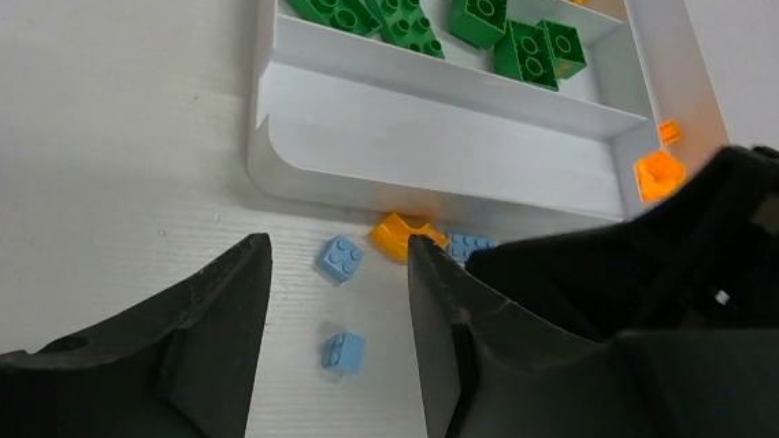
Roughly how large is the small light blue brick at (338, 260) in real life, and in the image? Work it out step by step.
True span ≈ 1.9 cm
Endpoints: (327, 274), (352, 243)
Span in the image = sqrt((352 - 327)^2 + (274 - 243)^2) = 40 px
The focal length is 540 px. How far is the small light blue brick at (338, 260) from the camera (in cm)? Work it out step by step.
Depth = focal length * true span / span in the image = 540 * 1.9 / 40 = 25.6 cm
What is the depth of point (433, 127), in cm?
31.2
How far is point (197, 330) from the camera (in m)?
0.08
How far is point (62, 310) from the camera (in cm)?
20.1
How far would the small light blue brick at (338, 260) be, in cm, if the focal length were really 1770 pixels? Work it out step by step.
Depth = focal length * true span / span in the image = 1770 * 1.9 / 40 = 84.1 cm
